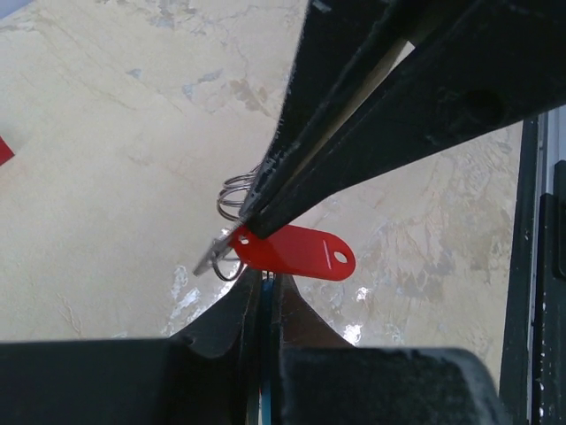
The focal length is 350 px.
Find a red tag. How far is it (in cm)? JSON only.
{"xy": [296, 252], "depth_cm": 12.1}
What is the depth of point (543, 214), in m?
0.459
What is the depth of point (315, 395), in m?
0.031
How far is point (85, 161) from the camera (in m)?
0.363
